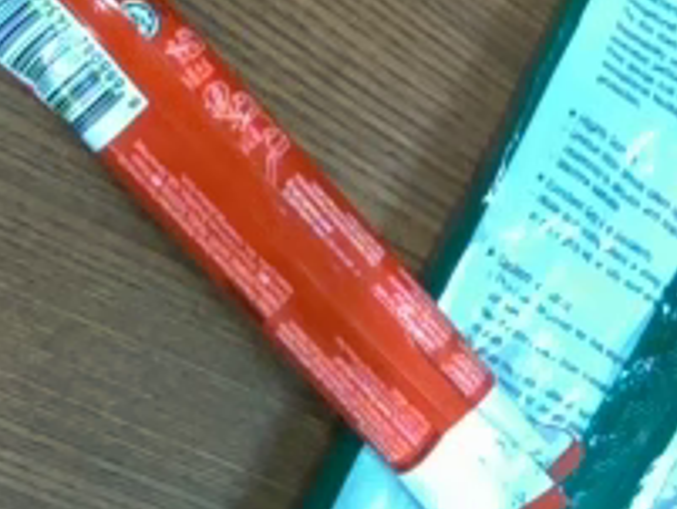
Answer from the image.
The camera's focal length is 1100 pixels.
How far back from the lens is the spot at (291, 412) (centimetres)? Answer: roughly 22.4 cm
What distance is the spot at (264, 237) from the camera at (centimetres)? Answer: roughly 20.1 cm
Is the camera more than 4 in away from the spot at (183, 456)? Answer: yes
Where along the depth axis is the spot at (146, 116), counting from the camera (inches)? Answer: roughly 7.6 in
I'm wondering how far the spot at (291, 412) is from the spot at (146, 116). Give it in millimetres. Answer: roughly 69 mm
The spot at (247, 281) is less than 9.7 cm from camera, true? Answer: no
